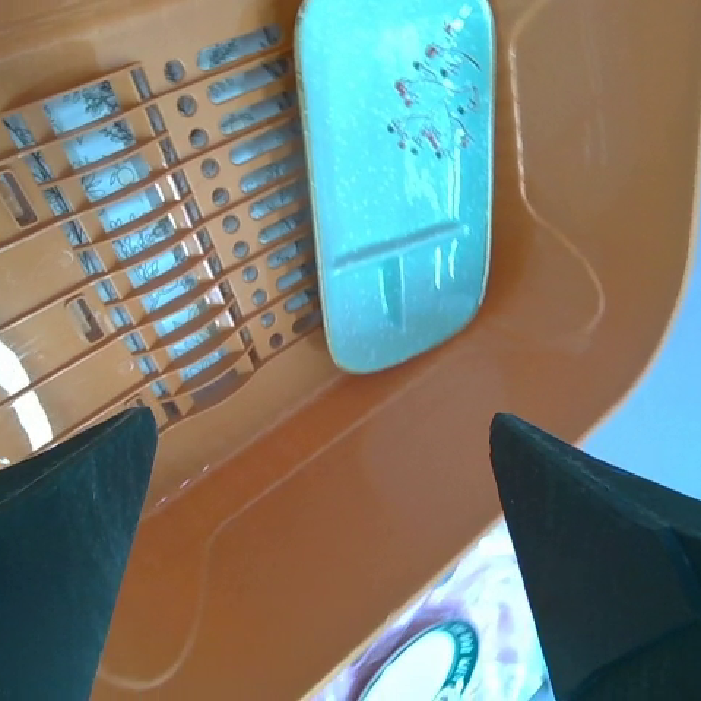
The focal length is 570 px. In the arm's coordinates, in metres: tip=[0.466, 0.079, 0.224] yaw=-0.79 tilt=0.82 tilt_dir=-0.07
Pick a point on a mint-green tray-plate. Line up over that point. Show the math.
Mint-green tray-plate: pixel (393, 73)
Going straight down, the gripper lands at: (96, 287)
Error right in the image ≈ 0.171 m
Error up in the image ≈ 0.103 m
Image right, in the arm's axes = (cos(yaw), sin(yaw)) = (cos(-0.79), sin(-0.79)) = (0.704, -0.710)
Image up, in the arm's axes = (-sin(yaw), cos(yaw)) = (0.710, 0.704)
Move = error right × image right + error up × image up = 0.171 × (0.704, -0.710) + 0.103 × (0.710, 0.704) = (0.194, -0.049) m
Target = tip + move = (0.466, 0.079) + (0.194, -0.049) = (0.660, 0.030) m
Length of the move = √(0.194² + (-0.049)²) = 0.200 m
Already lined up (within 0.02 m)? 0.200 ≥ 0.02, so no
